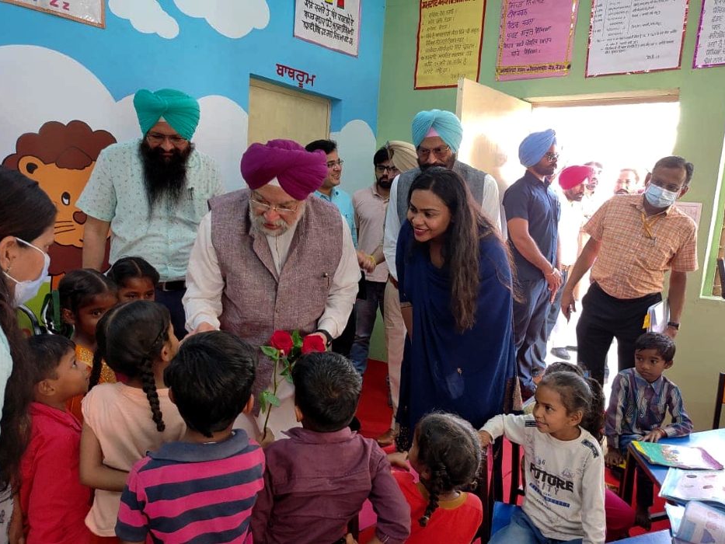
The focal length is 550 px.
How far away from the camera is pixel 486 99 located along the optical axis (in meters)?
4.13

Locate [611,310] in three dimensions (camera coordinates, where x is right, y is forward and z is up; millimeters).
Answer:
(1472, 3259, -227)

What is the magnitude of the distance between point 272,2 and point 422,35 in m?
1.50

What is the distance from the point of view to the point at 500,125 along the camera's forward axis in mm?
4291

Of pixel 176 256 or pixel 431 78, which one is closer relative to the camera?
pixel 176 256

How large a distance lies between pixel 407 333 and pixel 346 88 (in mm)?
3062

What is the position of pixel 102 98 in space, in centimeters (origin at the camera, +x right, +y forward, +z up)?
(-146, 311, 98)

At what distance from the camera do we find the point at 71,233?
3.07 meters

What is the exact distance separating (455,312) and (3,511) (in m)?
1.51

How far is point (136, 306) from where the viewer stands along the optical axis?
1.54 meters

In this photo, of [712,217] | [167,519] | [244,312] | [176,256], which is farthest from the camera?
[712,217]

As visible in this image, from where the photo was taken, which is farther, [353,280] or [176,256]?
[176,256]

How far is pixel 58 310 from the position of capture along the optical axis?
2.20 m

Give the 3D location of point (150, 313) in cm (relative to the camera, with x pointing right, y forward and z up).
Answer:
(-59, 154, -12)

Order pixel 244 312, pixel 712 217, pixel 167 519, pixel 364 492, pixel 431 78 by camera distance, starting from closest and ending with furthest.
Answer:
1. pixel 167 519
2. pixel 364 492
3. pixel 244 312
4. pixel 712 217
5. pixel 431 78

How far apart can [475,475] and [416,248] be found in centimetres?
94

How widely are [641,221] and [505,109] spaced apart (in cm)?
157

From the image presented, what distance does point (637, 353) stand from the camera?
279 cm

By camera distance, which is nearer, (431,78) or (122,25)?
(122,25)

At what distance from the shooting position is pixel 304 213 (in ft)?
6.53

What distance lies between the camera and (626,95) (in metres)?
4.14

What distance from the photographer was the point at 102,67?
3091 millimetres

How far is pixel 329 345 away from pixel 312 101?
123 inches
